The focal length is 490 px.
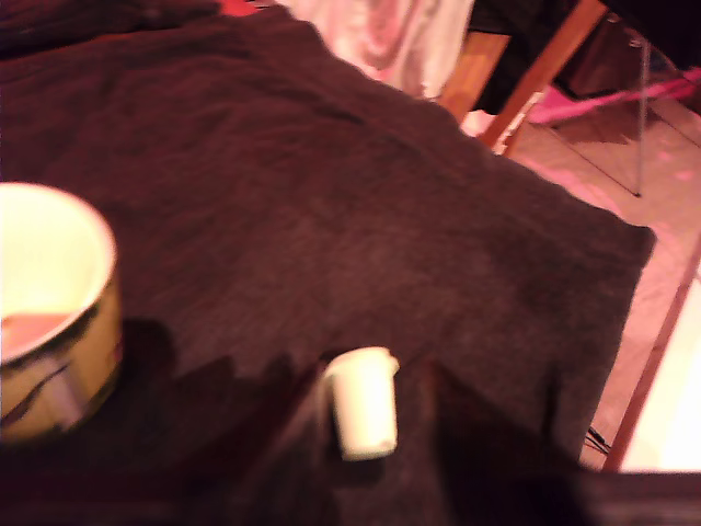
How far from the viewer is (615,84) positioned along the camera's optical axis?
83.57 inches

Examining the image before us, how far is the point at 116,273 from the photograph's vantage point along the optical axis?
269 mm

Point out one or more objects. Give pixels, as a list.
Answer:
- capsule (363,414)
- mug (49,319)

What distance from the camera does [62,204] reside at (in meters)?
0.20

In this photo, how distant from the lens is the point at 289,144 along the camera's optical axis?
36.3 centimetres

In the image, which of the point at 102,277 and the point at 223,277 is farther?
the point at 223,277

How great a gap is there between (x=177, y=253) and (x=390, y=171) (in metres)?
0.16

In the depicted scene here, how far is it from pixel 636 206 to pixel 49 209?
6.398ft

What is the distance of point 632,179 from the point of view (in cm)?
187.7

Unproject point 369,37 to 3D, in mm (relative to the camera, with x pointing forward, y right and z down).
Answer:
(618, 20, -286)

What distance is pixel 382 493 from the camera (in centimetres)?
22.5

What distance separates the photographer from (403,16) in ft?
1.79

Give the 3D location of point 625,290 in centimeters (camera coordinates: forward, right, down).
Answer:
(33.4, 18.3, 1.6)

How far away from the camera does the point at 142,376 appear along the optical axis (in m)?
0.24

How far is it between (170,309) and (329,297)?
0.281ft

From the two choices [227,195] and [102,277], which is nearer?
[102,277]

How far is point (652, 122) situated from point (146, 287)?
2501 millimetres

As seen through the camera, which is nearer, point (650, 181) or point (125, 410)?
point (125, 410)
